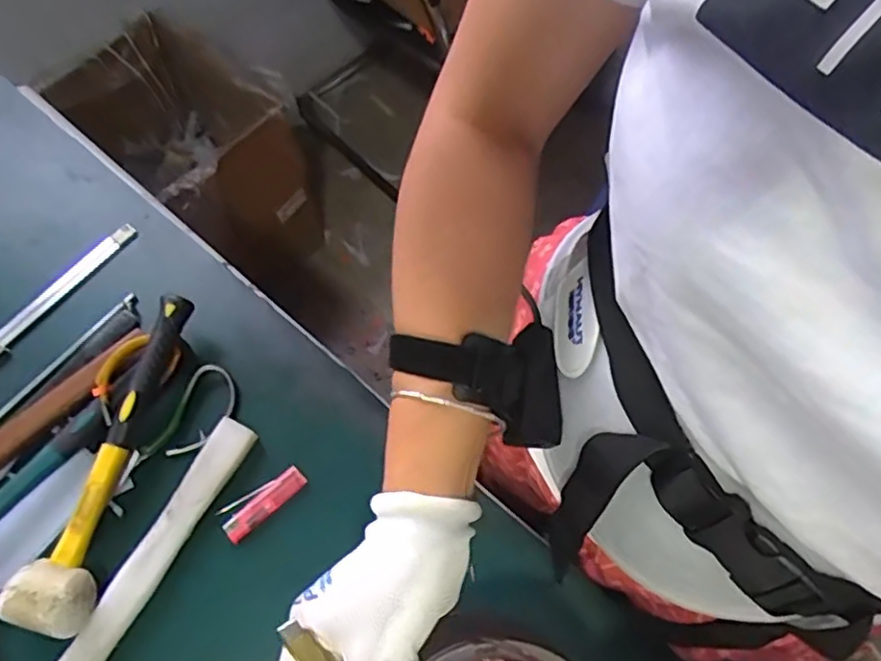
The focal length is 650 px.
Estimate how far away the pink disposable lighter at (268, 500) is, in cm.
56.5
